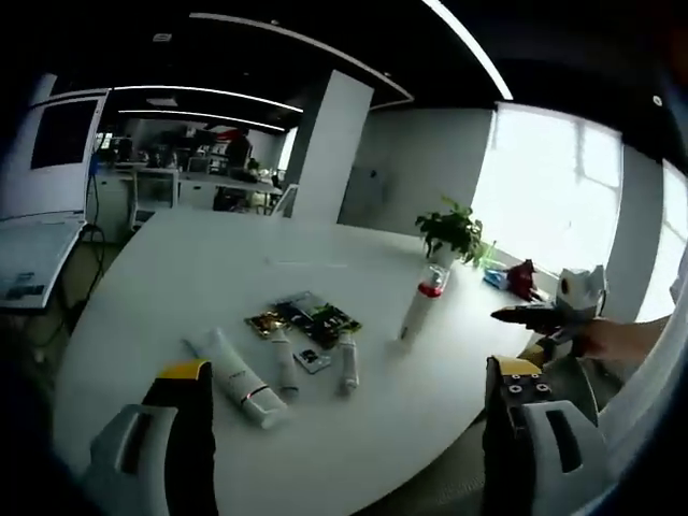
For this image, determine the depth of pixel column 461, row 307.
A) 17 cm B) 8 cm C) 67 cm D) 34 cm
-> C)
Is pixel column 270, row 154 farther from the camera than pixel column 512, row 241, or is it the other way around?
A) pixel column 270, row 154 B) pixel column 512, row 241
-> A)
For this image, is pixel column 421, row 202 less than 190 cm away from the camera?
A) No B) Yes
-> A)
